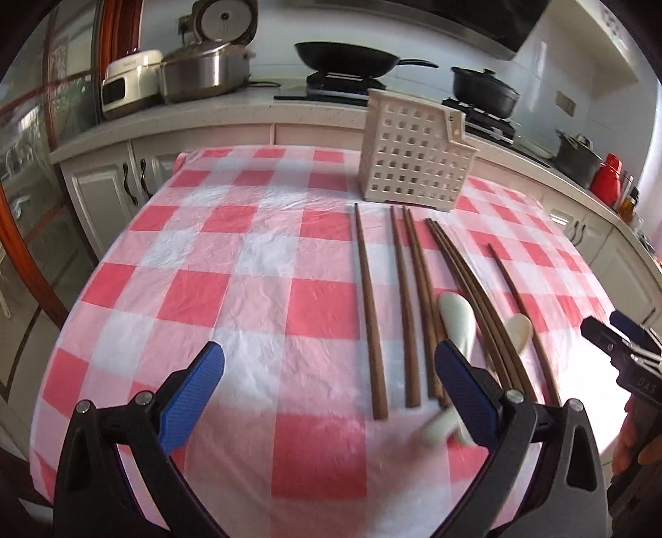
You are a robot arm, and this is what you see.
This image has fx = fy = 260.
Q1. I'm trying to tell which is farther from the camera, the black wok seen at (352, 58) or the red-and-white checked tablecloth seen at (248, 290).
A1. the black wok

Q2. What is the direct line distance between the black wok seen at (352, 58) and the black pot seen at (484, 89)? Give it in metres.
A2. ~0.404 m

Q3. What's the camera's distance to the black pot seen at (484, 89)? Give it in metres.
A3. ~0.508 m

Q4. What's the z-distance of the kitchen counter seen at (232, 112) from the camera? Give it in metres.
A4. ~0.405 m

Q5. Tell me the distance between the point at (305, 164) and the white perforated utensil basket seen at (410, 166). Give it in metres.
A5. ~0.195 m

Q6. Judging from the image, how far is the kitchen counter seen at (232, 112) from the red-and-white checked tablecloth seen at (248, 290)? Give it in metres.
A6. ~0.403 m

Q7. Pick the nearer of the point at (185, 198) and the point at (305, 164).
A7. the point at (185, 198)

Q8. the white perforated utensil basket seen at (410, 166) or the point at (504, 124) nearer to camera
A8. the white perforated utensil basket seen at (410, 166)

